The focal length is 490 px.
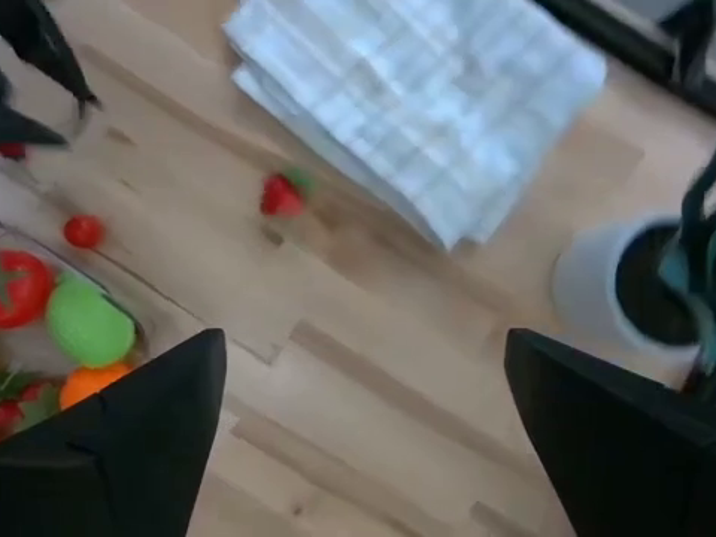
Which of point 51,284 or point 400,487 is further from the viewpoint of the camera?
point 400,487

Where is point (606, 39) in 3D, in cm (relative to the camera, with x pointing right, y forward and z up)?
(19.9, 39.8, 18.4)

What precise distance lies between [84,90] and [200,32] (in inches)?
4.67

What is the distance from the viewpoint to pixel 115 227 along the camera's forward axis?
0.36m

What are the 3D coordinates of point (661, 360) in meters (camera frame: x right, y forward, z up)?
(0.239, 0.393, -0.072)

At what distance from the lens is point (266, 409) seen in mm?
362

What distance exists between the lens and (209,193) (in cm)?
37.0

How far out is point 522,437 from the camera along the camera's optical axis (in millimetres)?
379

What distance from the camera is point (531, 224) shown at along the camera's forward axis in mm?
392

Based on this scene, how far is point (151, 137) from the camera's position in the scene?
14.54 inches

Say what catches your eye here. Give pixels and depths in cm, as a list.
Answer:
- folded white cloth (418, 90): 36.9 cm
- small strawberry (284, 194): 37.5 cm

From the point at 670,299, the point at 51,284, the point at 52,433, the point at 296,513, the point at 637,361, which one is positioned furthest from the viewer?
the point at 637,361

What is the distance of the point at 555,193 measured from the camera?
0.40 meters

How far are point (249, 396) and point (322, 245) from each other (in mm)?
127

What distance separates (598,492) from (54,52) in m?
0.32

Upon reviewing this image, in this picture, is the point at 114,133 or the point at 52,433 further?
the point at 114,133

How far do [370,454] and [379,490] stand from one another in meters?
0.03

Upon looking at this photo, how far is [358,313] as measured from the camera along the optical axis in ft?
1.23
